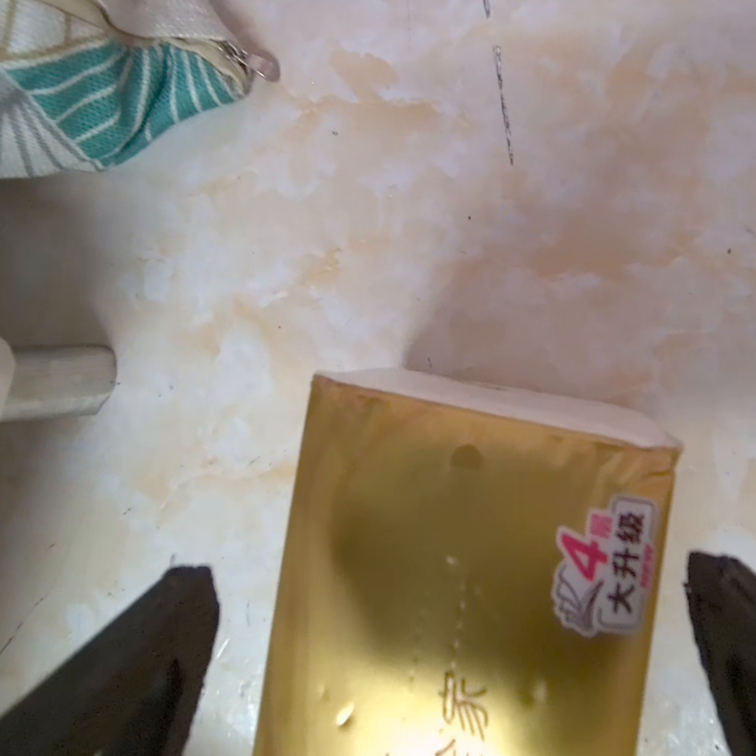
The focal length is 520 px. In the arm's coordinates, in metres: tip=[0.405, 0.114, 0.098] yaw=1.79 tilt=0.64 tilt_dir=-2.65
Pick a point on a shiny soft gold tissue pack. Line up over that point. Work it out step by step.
Shiny soft gold tissue pack: pixel (476, 536)
Where the gripper would land: (462, 584)
Error right in the image ≈ 0.004 m
Error up in the image ≈ 0.008 m
Image right, in the arm's axes = (cos(yaw), sin(yaw)) = (cos(1.79), sin(1.79)) = (-0.217, 0.976)
Image up, in the arm's axes = (-sin(yaw), cos(yaw)) = (-0.976, -0.217)
Move = error right · image right + error up · image up = 0.004 · (-0.217, 0.976) + 0.008 · (-0.976, -0.217) = (-0.009, 0.002) m
Target = tip + move = (0.405, 0.114) + (-0.009, 0.002) = (0.396, 0.116) m
Length of the move = √((-0.009)² + 0.002²) = 0.009 m
Lined up already (within 0.02 m)? 0.009 < 0.02, so yes
